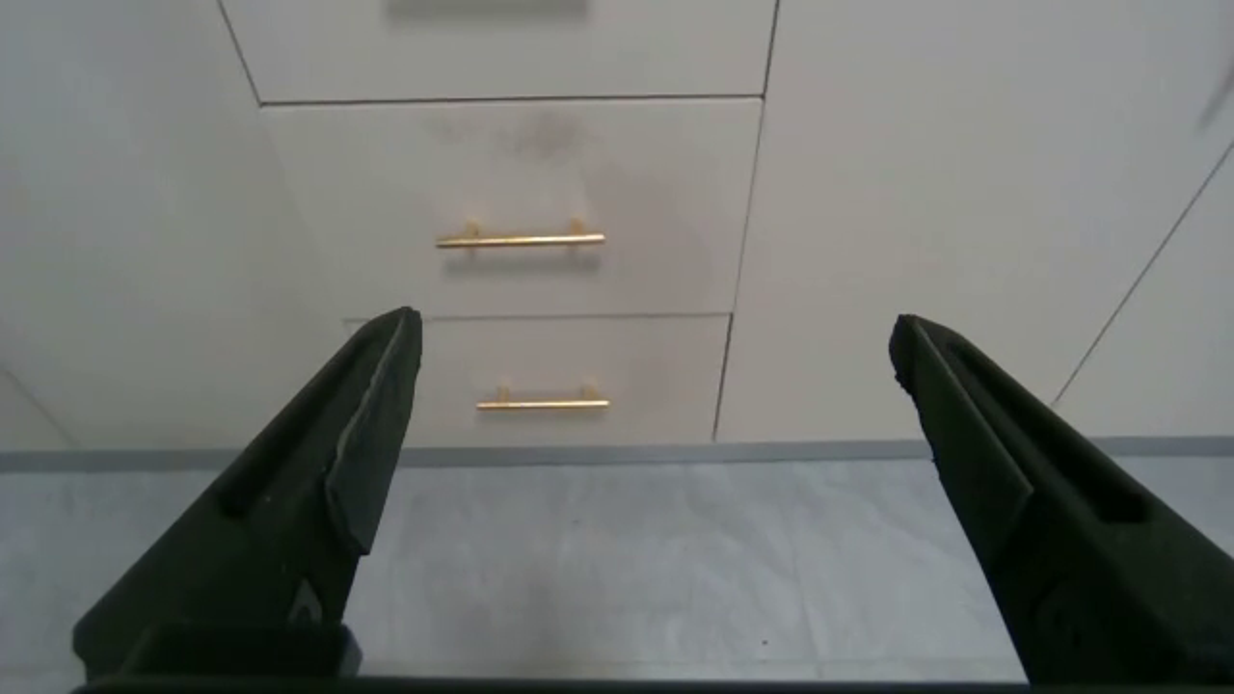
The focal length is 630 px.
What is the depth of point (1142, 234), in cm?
59.7
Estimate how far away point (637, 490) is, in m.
0.789
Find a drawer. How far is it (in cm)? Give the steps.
Position in the image: (357, 49)
Opposite edges: (241, 51), (768, 51)
Span in the image = 768 - 241 = 527 px
True span ~ 38.5 cm
Distance = focal length * true span / span in the image = 630 * 38.5 / 527 = 46.0 cm
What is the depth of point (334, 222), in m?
0.558
